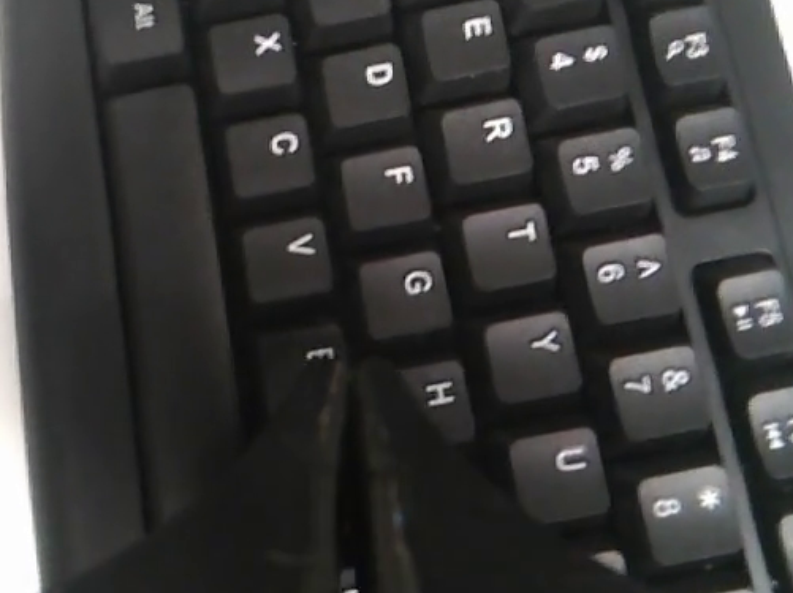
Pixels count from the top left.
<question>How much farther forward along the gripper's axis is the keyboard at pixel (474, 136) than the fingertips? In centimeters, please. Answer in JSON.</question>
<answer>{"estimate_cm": 3.3}</answer>
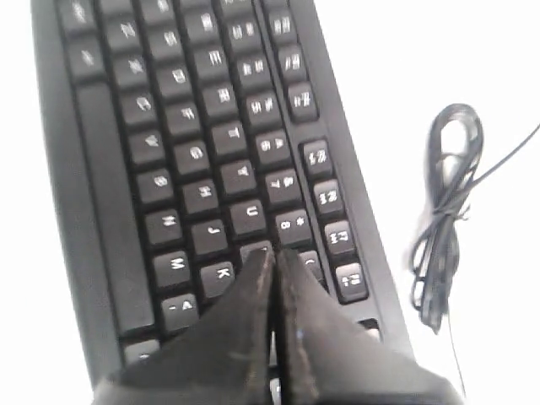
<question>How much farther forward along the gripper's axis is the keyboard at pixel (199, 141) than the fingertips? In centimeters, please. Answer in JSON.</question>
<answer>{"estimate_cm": 8.8}</answer>
